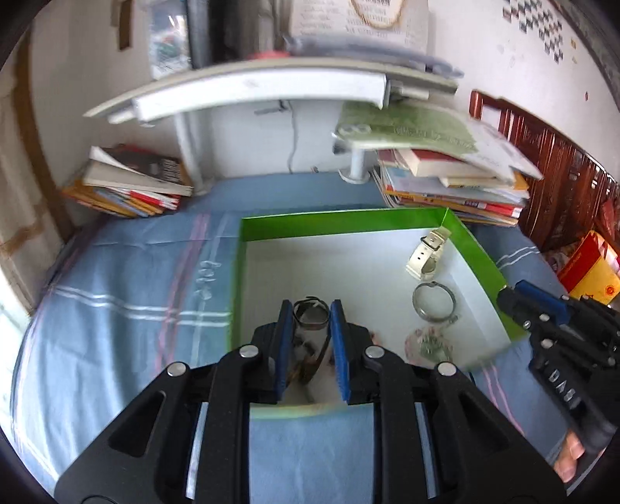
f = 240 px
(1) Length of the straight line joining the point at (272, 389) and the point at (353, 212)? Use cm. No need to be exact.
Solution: 23
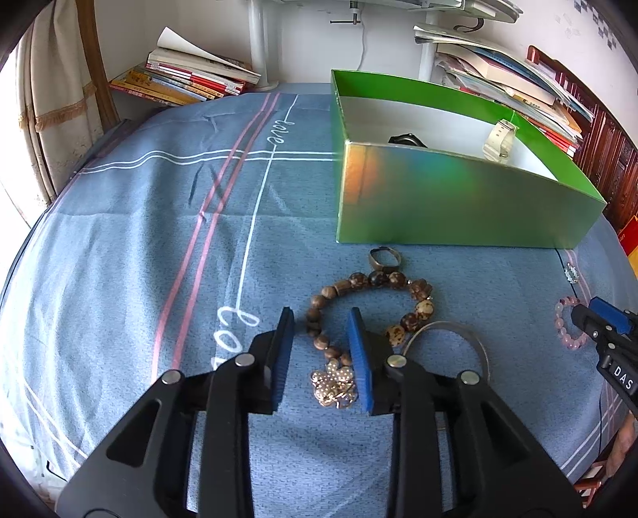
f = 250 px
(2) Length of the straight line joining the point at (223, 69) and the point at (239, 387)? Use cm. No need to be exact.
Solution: 47
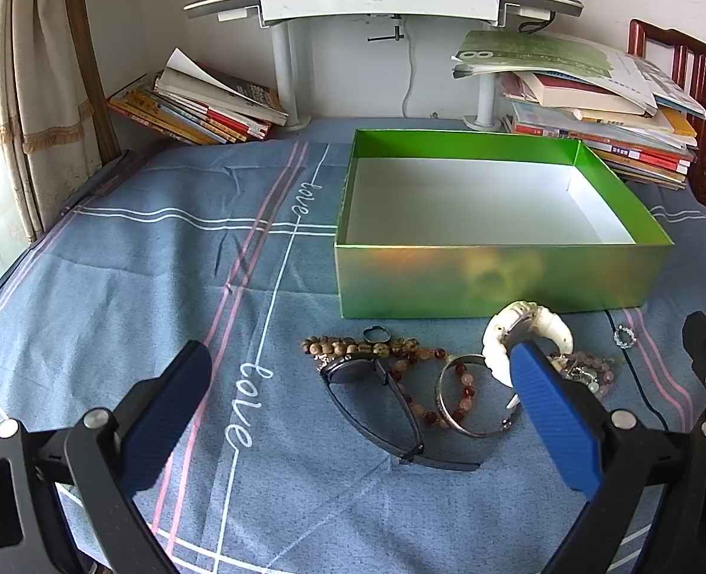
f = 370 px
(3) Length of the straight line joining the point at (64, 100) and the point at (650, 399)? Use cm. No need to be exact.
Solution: 74
